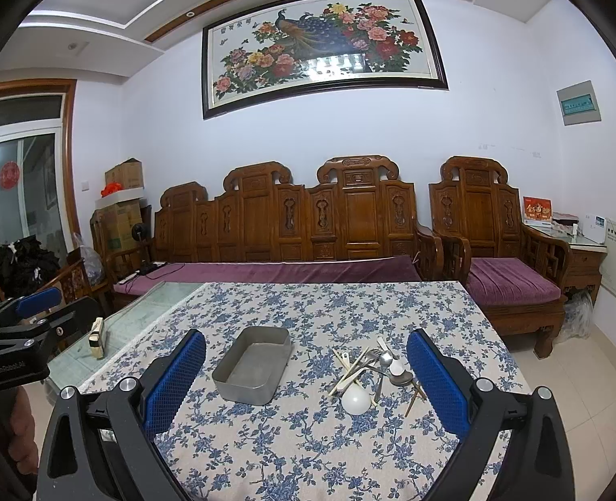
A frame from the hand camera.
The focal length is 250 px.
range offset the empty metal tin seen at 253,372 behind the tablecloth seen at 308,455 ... 0.21 m
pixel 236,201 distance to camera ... 1.73 m
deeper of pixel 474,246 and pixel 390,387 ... Pixel 474,246
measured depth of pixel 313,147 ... 1.56 m
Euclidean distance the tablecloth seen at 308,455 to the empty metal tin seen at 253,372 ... 0.25 m
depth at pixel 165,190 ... 1.93 m
